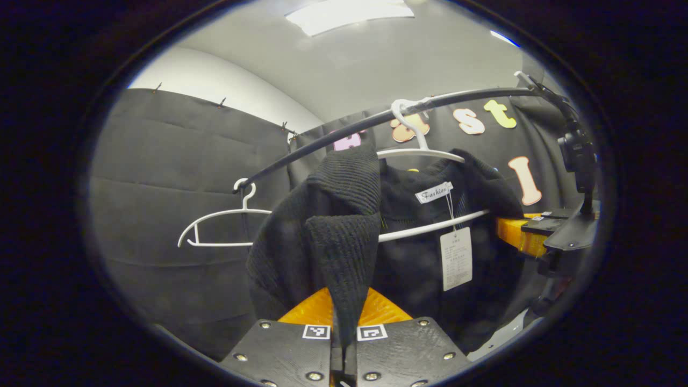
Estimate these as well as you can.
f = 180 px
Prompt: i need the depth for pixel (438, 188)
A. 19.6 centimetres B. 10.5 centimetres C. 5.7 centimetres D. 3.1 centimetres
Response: A. 19.6 centimetres

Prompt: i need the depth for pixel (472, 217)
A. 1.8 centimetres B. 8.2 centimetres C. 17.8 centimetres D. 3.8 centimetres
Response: C. 17.8 centimetres

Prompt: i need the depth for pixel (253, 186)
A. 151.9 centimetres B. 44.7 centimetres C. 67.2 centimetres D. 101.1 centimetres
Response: B. 44.7 centimetres

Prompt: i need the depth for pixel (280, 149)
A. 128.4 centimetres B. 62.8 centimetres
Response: A. 128.4 centimetres

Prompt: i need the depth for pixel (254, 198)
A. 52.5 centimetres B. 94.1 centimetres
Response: B. 94.1 centimetres

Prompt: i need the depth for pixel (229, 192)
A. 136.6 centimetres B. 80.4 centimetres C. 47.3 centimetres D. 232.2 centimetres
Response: B. 80.4 centimetres

